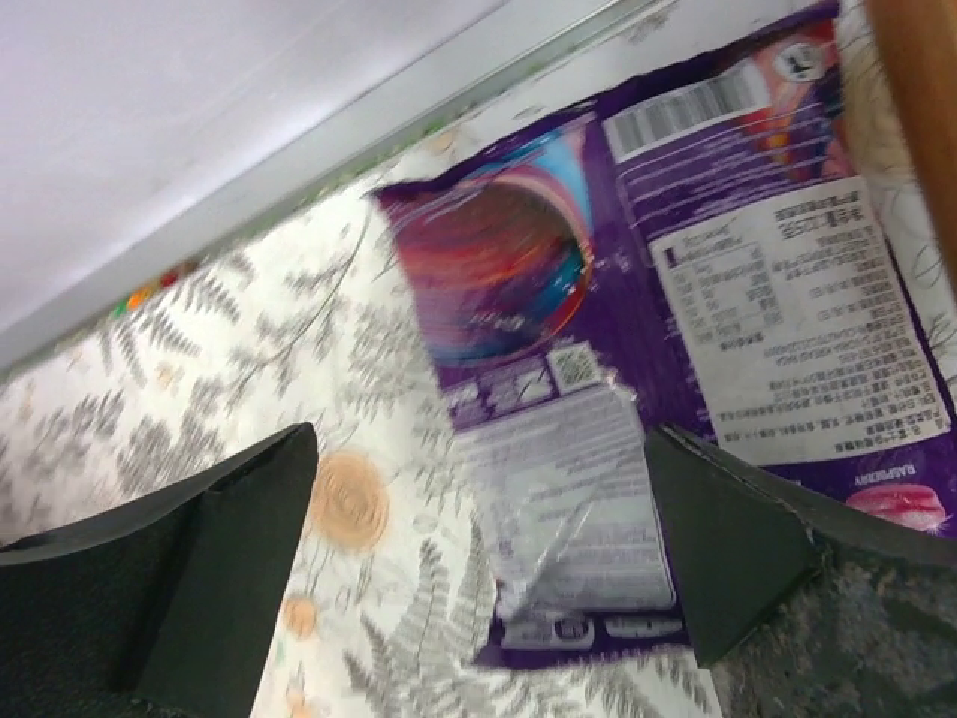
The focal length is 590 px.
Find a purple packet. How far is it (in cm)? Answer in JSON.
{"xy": [663, 255], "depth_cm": 14.3}
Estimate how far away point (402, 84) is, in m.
0.218
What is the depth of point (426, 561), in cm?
21.3
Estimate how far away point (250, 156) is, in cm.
25.0
